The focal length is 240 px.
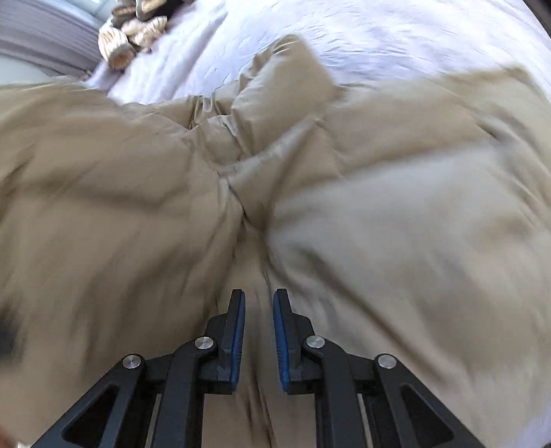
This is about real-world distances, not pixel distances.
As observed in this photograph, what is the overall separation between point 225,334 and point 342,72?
0.23 metres

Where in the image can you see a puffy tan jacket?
[117, 213]

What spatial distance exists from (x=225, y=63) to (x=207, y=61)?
54mm

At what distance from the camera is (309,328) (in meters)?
0.08

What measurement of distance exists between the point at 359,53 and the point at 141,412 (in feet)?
0.99

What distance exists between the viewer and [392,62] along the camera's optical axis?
16.7 centimetres

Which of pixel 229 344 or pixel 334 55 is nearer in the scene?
pixel 229 344

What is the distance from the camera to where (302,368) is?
0.203ft

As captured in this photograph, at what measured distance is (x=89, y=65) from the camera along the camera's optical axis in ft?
3.91

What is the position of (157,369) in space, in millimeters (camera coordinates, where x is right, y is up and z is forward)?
(-36, -45, 57)

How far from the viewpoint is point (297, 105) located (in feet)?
0.55

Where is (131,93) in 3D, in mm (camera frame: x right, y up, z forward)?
(-356, 341, 456)

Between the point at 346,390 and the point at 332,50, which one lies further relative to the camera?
the point at 332,50

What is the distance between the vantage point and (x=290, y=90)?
6.61 inches

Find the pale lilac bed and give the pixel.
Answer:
(398, 24)

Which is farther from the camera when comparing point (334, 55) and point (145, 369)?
point (334, 55)

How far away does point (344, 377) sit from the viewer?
53mm

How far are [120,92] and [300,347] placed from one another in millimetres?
785

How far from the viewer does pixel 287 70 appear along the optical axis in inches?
6.58
